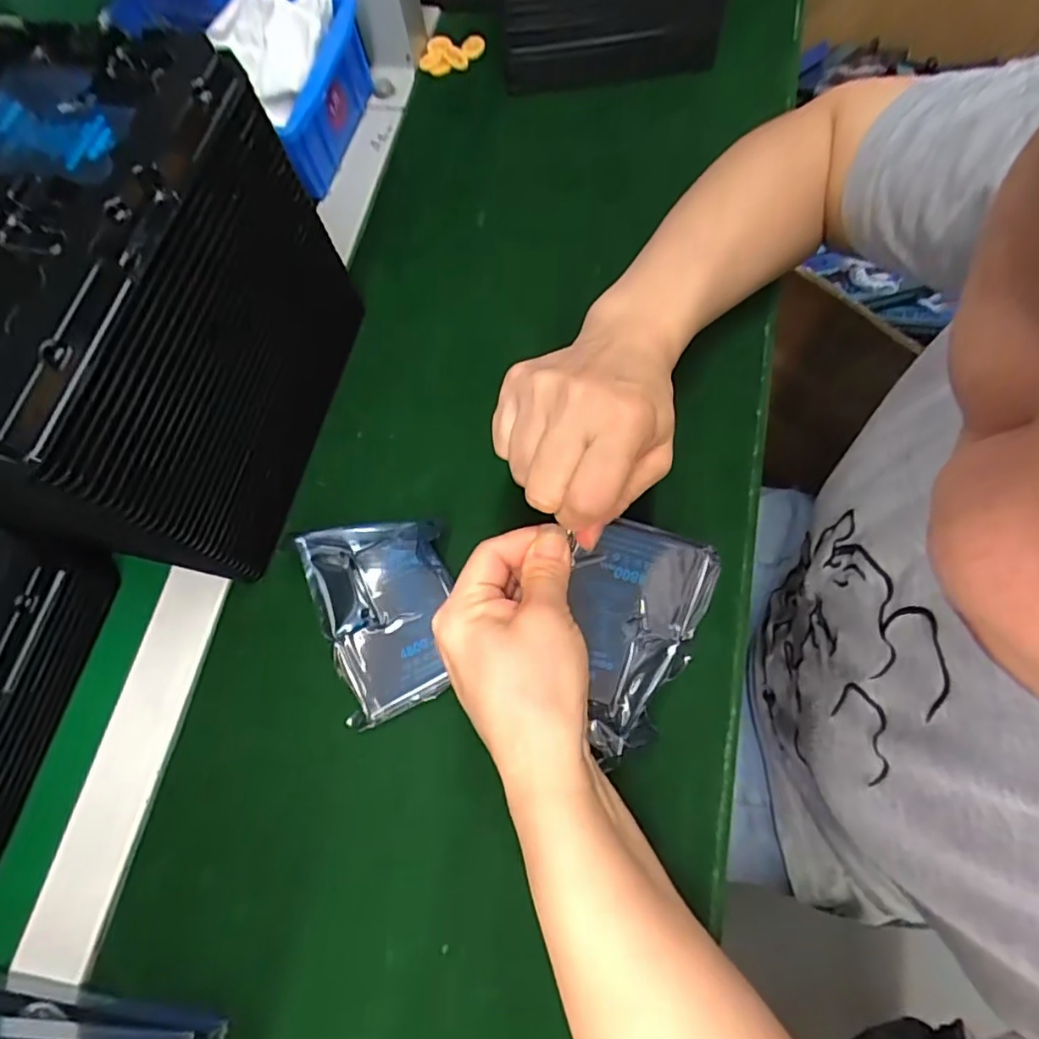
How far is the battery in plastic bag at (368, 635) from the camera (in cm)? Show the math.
Edges: (348, 526), (402, 714)
Actual size: about 11.1 cm
Apparent size = sqrt((402 - 348)^2 + (714 - 526)^2) = 196 px
Focal length: about 600 px
Depth = focal length * actual size / apparent size = 600 * 11.1 / 196 = 34.0 cm
